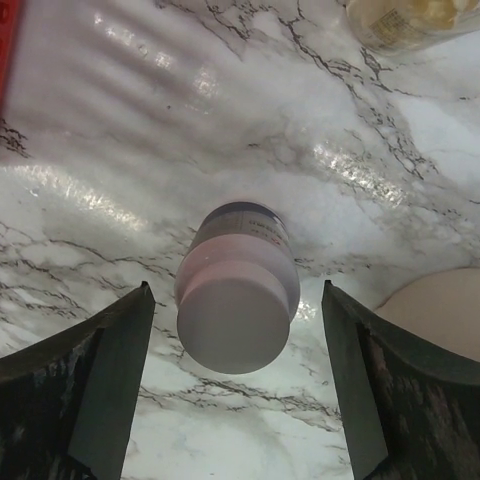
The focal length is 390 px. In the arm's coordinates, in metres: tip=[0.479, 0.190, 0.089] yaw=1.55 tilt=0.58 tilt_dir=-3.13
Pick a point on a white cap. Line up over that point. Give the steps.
White cap: pixel (233, 322)
Spot straight below the gripper: (236, 293)
Error right in the picture: about 0.000 m
Error up in the picture: about -0.001 m
Picture right, in the arm's axes = (cos(yaw), sin(yaw)) = (cos(1.55), sin(1.55)) = (0.021, 1.000)
Picture up, in the arm's axes = (-sin(yaw), cos(yaw)) = (-1.000, 0.021)
Move = error right * picture right + error up * picture up = 0.000 * (0.021, 1.000) + (-0.001) * (-1.000, 0.021) = (0.001, 0.000) m
Target = tip + move = (0.479, 0.190) + (0.001, 0.000) = (0.480, 0.190) m
Length of the move = sqrt(0.001^2 + 0.000^2) = 0.001 m
Lined up before moving (within 0.02 m)? 0.001 < 0.02, so yes
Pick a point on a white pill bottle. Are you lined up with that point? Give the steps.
White pill bottle: pixel (237, 290)
Spot straight below the gripper: (236, 293)
Error right in the picture: about 0.002 m
Error up in the picture: about 0.010 m
Picture right, in the arm's axes = (cos(yaw), sin(yaw)) = (cos(1.55), sin(1.55)) = (0.021, 1.000)
Picture up, in the arm's axes = (-sin(yaw), cos(yaw)) = (-1.000, 0.021)
Move = error right * picture right + error up * picture up = 0.002 * (0.021, 1.000) + 0.010 * (-1.000, 0.021) = (-0.010, 0.002) m
Target = tip + move = (0.479, 0.190) + (-0.010, 0.002) = (0.469, 0.192) m
Length of the move = sqrt((-0.010)^2 + 0.002^2) = 0.010 m
Lined up (within 0.02 m)? 0.010 < 0.02, so yes
